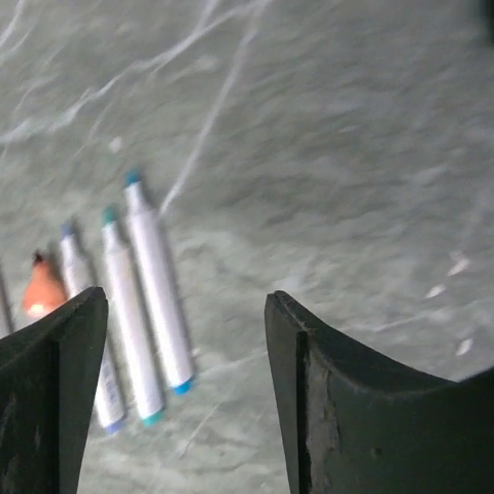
Looking at the image, is the orange cap located at <45, 295> situated on the gripper's left or right? -> Left
At what distance from the camera does the blue cap located at <181, 388> appear? -> 8.8in
how far left or right do the fingers have to go to be in line with the slim white pen located at <117, 256> -> Left 1.4in
